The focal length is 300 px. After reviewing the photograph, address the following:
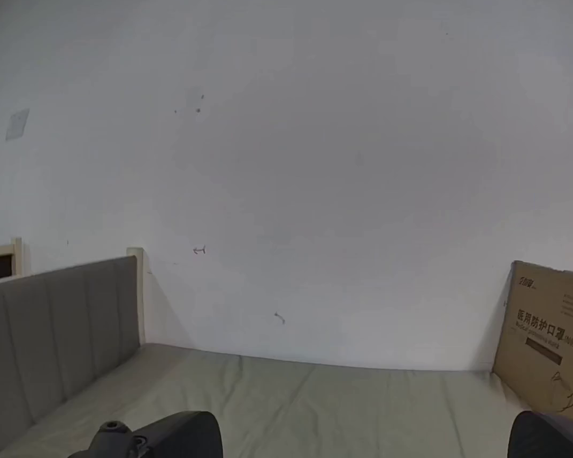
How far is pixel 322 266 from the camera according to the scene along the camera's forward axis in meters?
1.094

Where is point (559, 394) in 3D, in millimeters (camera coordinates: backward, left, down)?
(-555, -813, 488)

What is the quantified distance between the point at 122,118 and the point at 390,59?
1137mm

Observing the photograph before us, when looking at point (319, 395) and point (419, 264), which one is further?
point (419, 264)

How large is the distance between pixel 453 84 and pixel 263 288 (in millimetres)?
1112

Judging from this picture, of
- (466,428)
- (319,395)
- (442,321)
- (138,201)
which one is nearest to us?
(466,428)

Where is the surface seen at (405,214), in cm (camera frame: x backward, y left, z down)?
(-105.9, -43.1, -6.1)

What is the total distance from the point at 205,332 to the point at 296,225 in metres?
0.553

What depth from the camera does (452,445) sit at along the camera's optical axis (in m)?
0.542

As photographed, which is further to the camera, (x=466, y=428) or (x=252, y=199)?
(x=252, y=199)

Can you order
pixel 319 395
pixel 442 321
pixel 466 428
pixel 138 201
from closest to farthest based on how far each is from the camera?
pixel 466 428 < pixel 319 395 < pixel 442 321 < pixel 138 201

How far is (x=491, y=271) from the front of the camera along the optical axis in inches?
39.77

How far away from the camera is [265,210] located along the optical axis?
112.2 centimetres

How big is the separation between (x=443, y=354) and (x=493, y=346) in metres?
0.243

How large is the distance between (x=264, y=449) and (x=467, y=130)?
4.190 ft

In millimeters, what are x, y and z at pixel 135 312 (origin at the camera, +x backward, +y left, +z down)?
(-1106, 613, 300)

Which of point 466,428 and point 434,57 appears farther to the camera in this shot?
point 434,57

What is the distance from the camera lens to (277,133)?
3.673 ft

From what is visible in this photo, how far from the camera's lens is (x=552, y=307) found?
2.319 feet

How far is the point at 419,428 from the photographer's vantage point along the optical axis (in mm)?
639

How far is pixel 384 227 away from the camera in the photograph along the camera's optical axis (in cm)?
106.8

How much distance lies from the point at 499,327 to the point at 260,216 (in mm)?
1079

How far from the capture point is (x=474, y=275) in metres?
1.021
